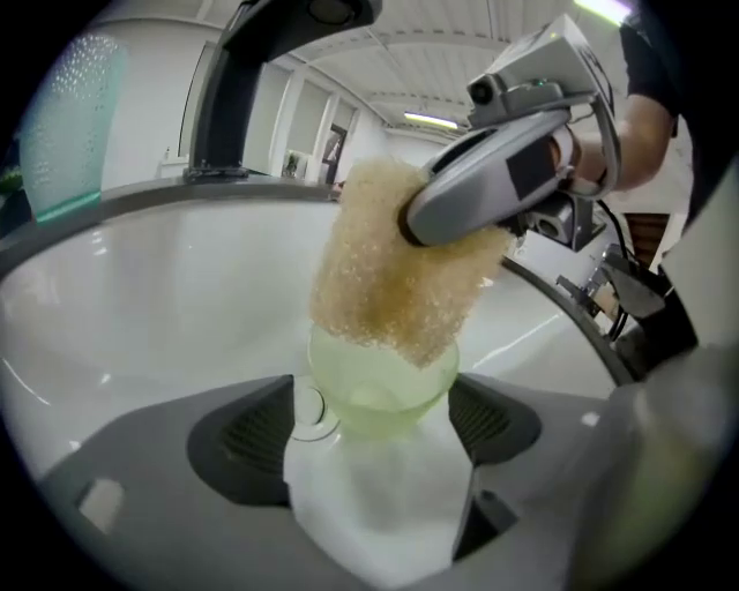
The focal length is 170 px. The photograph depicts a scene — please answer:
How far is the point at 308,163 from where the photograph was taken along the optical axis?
3063 mm

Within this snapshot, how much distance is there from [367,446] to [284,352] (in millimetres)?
124

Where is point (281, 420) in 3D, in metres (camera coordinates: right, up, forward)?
(-0.032, -0.045, 0.049)

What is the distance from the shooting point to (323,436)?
0.129 meters

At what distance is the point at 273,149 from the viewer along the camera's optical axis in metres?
2.289

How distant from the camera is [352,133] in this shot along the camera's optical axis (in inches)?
128.34

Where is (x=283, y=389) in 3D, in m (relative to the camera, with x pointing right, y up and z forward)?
(-0.031, -0.034, 0.053)

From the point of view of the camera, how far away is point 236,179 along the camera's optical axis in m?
0.101

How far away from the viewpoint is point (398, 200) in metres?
0.089

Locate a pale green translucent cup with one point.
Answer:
[380, 388]

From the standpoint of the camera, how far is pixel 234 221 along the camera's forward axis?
0.331 feet

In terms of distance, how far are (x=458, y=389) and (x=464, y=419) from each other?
1.2 centimetres

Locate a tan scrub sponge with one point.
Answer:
(397, 271)

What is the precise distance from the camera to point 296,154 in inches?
106.79
